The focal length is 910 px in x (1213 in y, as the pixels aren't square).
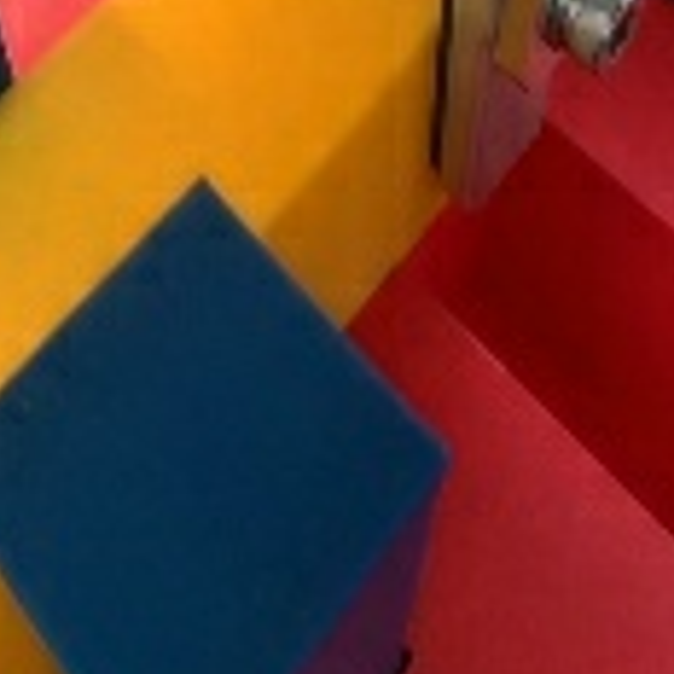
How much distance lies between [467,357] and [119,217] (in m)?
0.057

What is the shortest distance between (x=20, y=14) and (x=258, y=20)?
0.067m

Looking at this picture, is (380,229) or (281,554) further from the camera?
(380,229)

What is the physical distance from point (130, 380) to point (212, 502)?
1.1 centimetres

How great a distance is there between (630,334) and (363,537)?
0.111 m

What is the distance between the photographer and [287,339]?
78 millimetres

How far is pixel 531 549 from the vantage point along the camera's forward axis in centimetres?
12.8

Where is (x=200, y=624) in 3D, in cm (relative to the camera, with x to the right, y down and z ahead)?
(-1.0, 1.6, 6.9)

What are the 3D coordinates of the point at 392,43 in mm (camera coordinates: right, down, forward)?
(7, -29, 116)

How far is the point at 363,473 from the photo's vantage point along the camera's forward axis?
0.074m

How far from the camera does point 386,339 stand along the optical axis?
0.456 feet

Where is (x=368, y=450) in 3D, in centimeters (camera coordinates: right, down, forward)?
(0.3, 0.7, 7.4)

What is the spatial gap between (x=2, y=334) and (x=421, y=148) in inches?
2.35

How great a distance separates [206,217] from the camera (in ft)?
0.269

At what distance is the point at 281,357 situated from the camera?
0.253ft

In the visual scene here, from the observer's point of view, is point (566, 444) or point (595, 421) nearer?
point (566, 444)

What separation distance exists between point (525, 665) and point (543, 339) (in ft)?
0.249

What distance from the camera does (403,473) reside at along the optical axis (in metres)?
0.074

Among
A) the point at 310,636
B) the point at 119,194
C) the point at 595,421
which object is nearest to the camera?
the point at 310,636

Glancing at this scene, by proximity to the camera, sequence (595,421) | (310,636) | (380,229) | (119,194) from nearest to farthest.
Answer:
(310,636) < (119,194) < (380,229) < (595,421)

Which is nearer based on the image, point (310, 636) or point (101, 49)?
point (310, 636)

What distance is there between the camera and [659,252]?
0.153m

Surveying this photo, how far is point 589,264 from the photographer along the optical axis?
0.549 feet
